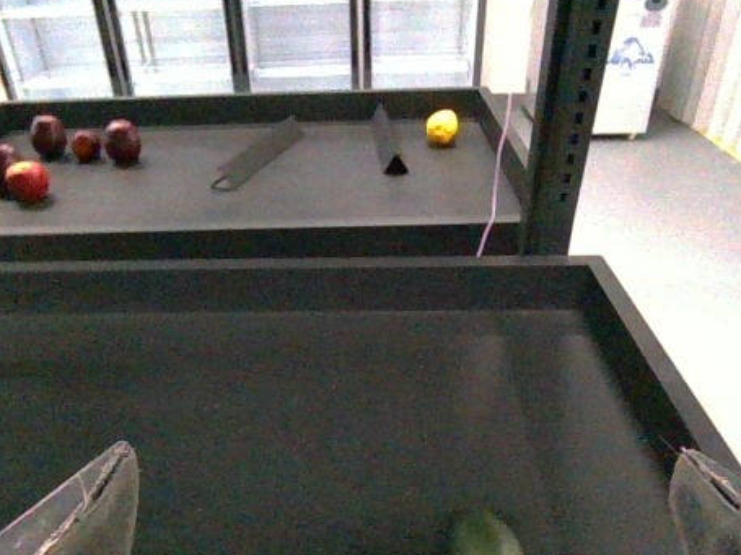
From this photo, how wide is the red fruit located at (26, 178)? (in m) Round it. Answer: 0.08 m
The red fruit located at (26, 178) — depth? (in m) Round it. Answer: 1.20 m
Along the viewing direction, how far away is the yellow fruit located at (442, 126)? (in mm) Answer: 1399 mm
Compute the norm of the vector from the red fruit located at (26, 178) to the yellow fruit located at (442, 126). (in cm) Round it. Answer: 84 cm
